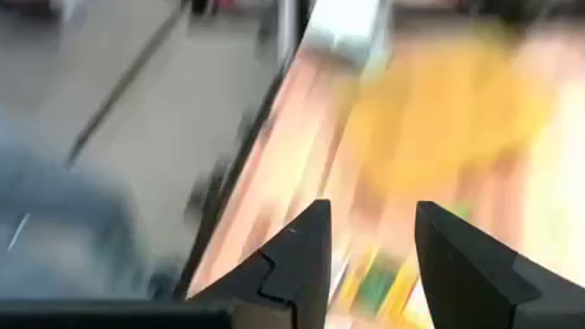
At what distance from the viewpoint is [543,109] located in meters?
0.56

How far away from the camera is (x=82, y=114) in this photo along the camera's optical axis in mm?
2241

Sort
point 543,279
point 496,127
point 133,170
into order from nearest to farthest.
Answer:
point 543,279
point 496,127
point 133,170

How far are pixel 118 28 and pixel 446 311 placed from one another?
2.92 meters

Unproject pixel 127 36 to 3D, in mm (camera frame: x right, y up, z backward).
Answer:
(-986, 773, -2569)

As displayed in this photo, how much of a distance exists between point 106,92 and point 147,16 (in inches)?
25.79

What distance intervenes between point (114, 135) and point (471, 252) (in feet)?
7.24

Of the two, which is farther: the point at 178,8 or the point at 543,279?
the point at 178,8

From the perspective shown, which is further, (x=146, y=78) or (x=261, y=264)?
(x=146, y=78)

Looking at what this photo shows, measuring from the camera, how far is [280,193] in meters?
0.61

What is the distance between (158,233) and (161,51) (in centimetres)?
116.1

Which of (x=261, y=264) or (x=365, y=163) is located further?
(x=365, y=163)

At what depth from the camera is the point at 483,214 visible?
1.659ft

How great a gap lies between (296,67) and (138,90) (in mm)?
1703

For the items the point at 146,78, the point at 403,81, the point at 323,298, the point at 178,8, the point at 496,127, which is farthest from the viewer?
the point at 178,8

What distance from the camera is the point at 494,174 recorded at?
0.53 meters

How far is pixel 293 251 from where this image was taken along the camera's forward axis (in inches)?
2.97

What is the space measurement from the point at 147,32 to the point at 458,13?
223.8cm

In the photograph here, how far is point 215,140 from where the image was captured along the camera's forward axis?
1898 millimetres

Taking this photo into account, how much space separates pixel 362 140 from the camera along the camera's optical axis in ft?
2.05

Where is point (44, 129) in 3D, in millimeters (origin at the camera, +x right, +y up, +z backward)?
(-1267, 181, -2251)

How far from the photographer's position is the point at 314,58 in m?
0.76

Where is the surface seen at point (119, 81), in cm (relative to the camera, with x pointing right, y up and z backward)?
(-92.9, 45.3, -232.9)
